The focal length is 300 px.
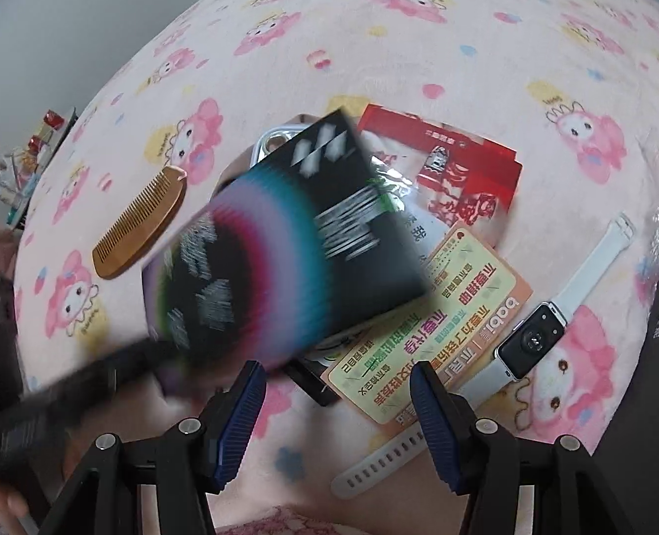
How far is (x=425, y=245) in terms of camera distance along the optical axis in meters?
0.140

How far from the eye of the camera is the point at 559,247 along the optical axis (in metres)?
0.143

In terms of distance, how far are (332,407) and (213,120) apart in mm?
251

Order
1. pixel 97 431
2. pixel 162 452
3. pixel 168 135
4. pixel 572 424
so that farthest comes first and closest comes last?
1. pixel 168 135
2. pixel 97 431
3. pixel 572 424
4. pixel 162 452

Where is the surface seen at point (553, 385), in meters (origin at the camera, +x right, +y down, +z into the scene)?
(0.122, 0.062, 0.123)

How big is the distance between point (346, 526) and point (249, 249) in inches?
6.10

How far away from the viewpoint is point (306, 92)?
221 mm

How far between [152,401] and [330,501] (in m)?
0.145

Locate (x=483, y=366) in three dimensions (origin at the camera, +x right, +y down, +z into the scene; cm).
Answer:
(8.0, 5.1, 13.9)

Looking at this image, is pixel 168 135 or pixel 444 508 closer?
pixel 444 508

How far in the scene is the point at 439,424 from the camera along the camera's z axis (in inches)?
3.05

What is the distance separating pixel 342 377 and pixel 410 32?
0.941ft

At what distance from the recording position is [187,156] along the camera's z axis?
9.42 inches

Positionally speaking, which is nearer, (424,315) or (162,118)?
(424,315)

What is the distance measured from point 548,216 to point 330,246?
137 millimetres

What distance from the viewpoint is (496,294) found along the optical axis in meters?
0.129

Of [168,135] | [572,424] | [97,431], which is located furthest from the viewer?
[168,135]

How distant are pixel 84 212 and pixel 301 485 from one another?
0.333 meters

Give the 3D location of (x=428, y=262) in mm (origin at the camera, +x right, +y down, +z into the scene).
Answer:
(47, -3, 139)

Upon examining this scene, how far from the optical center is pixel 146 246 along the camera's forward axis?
0.746 feet

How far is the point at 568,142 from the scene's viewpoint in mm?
158

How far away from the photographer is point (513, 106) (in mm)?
176

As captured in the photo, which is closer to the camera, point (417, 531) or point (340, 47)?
point (417, 531)
